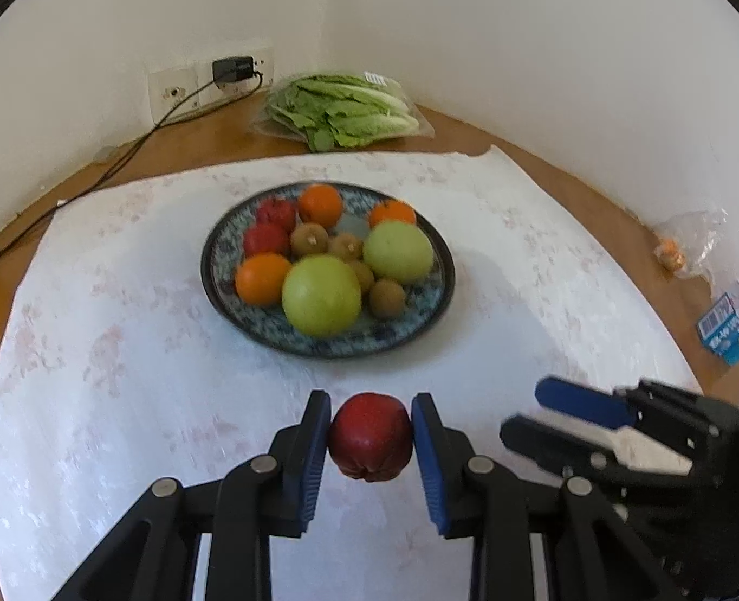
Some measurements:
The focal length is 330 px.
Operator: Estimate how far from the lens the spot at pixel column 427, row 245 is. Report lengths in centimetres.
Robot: The spot at pixel column 427, row 245 sits about 21.3 centimetres away.
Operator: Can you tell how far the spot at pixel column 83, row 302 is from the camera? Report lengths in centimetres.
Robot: About 18.0 centimetres.
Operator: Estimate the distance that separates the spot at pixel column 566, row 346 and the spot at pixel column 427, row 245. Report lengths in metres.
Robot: I get 0.139 metres.
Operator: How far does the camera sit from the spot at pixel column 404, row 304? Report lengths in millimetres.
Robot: I'd estimate 206 millimetres.
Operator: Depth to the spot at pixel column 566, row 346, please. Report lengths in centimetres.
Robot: Approximately 22.9 centimetres.
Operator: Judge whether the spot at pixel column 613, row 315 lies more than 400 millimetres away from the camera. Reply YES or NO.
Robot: NO
